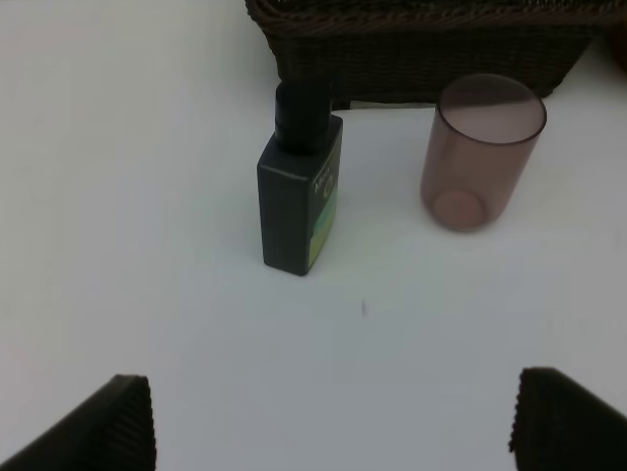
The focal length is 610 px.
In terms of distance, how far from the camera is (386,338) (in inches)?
15.55

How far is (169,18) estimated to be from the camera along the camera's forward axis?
0.612 meters

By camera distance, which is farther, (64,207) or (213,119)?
(213,119)

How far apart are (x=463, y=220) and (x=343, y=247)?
0.286ft

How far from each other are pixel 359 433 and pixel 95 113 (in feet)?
1.133

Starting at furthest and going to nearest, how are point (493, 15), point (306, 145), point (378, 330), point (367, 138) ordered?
point (367, 138) > point (493, 15) > point (378, 330) > point (306, 145)

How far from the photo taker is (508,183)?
1.334 feet

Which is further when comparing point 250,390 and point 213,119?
point 213,119

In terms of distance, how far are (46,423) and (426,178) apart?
11.44 inches

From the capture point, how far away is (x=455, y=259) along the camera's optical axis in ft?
1.430

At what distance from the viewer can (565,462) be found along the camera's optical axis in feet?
0.330

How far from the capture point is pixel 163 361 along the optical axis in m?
0.381

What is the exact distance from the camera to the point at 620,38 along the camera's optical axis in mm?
571

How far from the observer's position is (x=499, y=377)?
0.380 m

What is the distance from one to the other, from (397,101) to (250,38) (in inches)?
6.50

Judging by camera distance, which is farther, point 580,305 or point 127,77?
point 127,77

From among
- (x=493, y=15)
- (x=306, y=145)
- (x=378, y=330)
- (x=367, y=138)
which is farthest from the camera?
(x=367, y=138)

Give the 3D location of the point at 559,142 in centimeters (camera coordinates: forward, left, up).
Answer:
(51.4, -20.4, 7.7)

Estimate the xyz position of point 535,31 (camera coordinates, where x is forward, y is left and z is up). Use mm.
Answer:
(461, -164, 151)

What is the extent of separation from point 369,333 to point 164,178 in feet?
0.666

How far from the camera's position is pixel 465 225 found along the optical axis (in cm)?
44.3

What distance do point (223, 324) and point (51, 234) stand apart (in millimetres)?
146

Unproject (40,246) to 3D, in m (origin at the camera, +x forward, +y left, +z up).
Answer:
(0.435, 0.191, -0.007)
